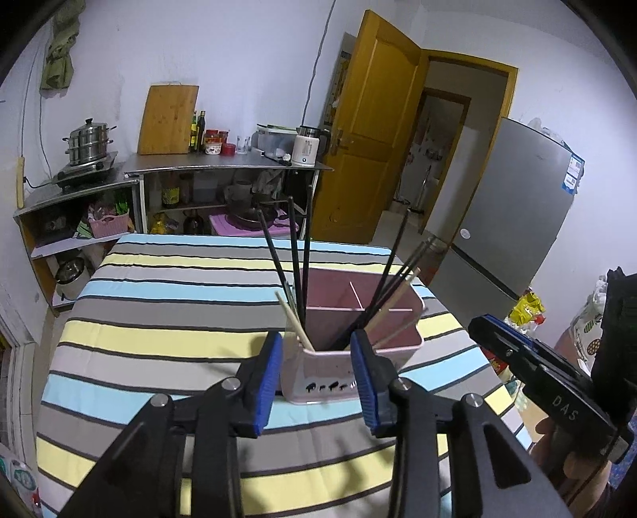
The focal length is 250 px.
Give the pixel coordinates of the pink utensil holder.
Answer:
(402, 347)

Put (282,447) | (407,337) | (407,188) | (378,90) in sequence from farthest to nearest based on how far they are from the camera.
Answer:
1. (407,188)
2. (378,90)
3. (407,337)
4. (282,447)

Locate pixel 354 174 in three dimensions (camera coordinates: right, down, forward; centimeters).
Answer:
(29.6, -74.7, 172.0)

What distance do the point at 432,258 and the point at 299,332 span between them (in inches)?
101.63

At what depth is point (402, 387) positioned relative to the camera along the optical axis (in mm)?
79

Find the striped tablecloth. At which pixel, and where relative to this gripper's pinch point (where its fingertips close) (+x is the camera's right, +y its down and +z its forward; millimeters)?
(178,319), offset (-204, 33, 192)

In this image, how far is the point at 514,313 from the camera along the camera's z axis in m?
1.040

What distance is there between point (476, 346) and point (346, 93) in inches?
61.26

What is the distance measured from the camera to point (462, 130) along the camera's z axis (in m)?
2.187

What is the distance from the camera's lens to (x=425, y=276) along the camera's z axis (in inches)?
83.62

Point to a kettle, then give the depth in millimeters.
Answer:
(307,149), 1271 millimeters

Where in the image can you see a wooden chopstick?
(397, 294)

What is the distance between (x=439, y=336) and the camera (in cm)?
41.8

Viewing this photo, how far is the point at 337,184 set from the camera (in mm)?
1679

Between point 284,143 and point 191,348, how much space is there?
4.693ft

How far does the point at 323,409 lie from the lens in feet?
0.895

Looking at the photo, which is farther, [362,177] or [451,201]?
[451,201]

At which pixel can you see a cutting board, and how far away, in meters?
[168,119], 1.016 meters

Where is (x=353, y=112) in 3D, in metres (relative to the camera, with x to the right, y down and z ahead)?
(0.255, -1.077, 1.364)

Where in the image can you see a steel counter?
(223, 165)

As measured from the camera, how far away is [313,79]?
4.521 feet

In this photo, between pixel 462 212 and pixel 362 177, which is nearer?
pixel 362 177

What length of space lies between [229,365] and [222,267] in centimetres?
21.7
